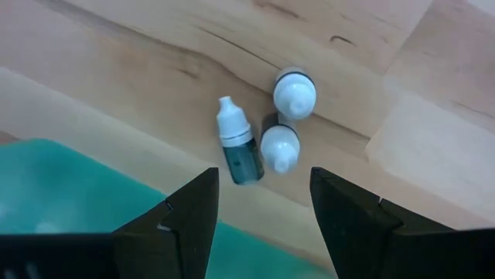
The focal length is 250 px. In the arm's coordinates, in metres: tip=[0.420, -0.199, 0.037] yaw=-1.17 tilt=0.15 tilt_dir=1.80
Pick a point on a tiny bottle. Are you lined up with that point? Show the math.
Tiny bottle: pixel (281, 146)
Going straight down, the gripper lands at: (270, 178)
Error right in the picture ≈ 0.004 m
Error up in the picture ≈ 0.015 m
Picture right, in the arm's axes = (cos(yaw), sin(yaw)) = (cos(-1.17), sin(-1.17)) = (0.390, -0.921)
Picture up, in the arm's axes = (-sin(yaw), cos(yaw)) = (0.921, 0.390)
Move = error right × picture right + error up × picture up = 0.004 × (0.390, -0.921) + 0.015 × (0.921, 0.390) = (0.015, 0.002) m
Goal = tip + move = (0.420, -0.199) + (0.015, 0.002) = (0.435, -0.197) m
Distance to move = √(0.015² + 0.002²) = 0.015 m
Lined up (within 0.02 m)? 0.015 < 0.02, so yes
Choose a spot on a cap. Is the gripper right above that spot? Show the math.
Cap: pixel (234, 127)
Going straight down, the gripper lands at: (270, 178)
Error right in the picture ≈ -0.020 m
Error up in the picture ≈ 0.015 m
Picture right, in the arm's axes = (cos(yaw), sin(yaw)) = (cos(-1.17), sin(-1.17)) = (0.390, -0.921)
Picture up, in the arm's axes = (-sin(yaw), cos(yaw)) = (0.921, 0.390)
Move = error right × picture right + error up × picture up = -0.020 × (0.390, -0.921) + 0.015 × (0.921, 0.390) = (0.006, 0.024) m
Goal = tip + move = (0.420, -0.199) + (0.006, 0.024) = (0.426, -0.175) m
Distance to move = √(0.006² + 0.024²) = 0.025 m
Lined up (within 0.02 m)? 0.025 ≥ 0.02, so no
